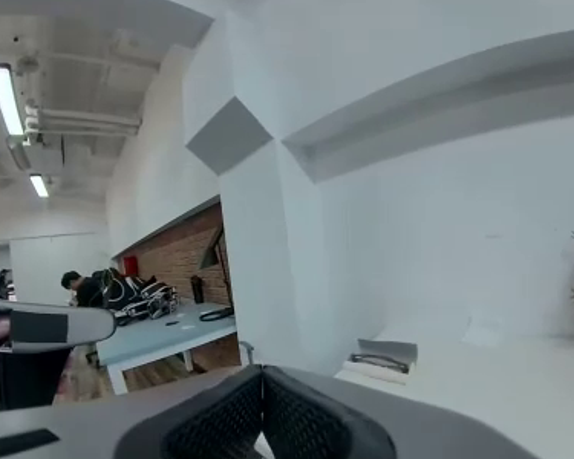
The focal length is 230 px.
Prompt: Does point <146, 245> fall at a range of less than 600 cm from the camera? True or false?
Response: True.

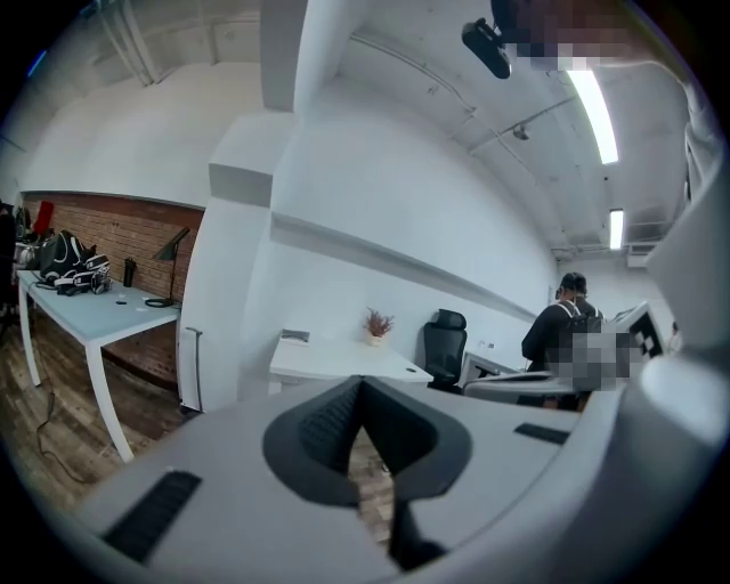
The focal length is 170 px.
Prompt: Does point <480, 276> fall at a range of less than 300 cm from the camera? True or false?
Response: True.

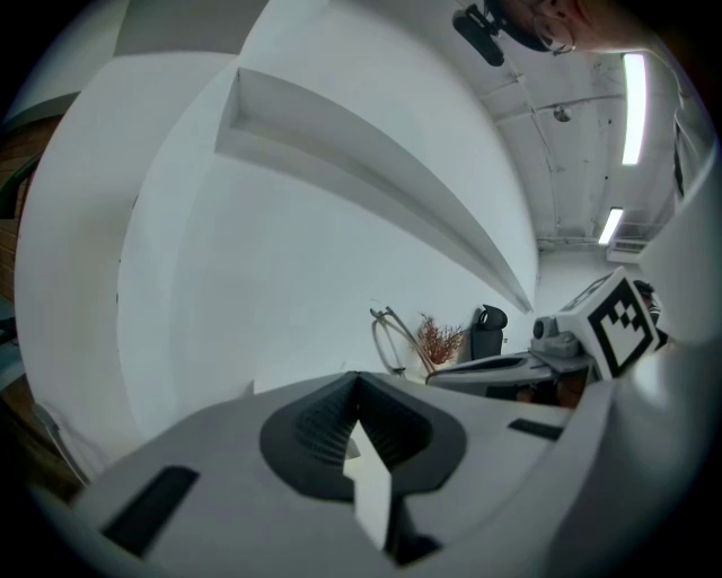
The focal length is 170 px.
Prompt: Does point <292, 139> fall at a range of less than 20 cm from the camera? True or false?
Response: False.

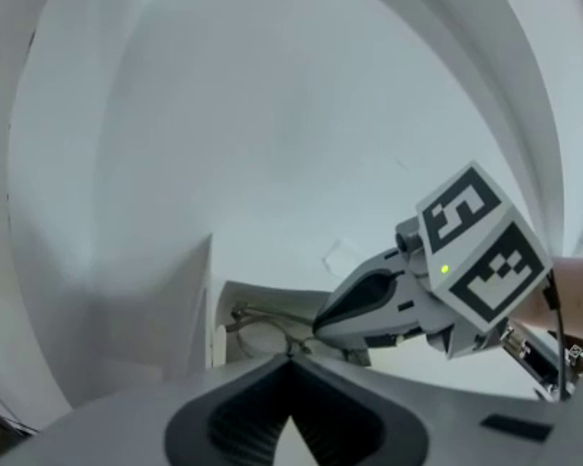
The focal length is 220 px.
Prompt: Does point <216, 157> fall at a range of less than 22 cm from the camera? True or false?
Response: False.

